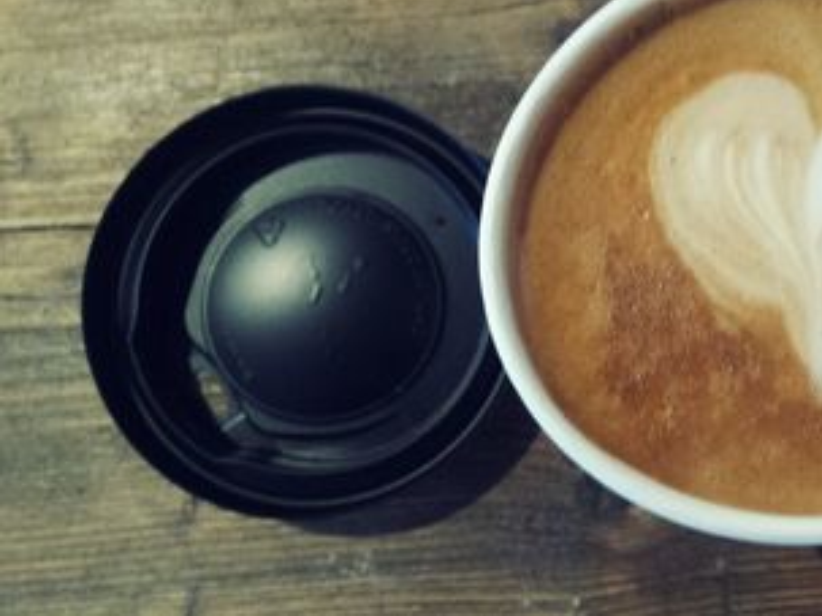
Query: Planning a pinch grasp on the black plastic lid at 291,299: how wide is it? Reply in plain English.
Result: A grasp on the black plastic lid at 291,299 requires a jaw opening of about 7.7cm.
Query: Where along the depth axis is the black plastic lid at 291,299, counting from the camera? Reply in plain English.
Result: The range from the camera to the black plastic lid at 291,299 is 37.0cm.
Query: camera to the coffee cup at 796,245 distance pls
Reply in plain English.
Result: Along the camera's viewing axis, the coffee cup at 796,245 is 34.8cm out.
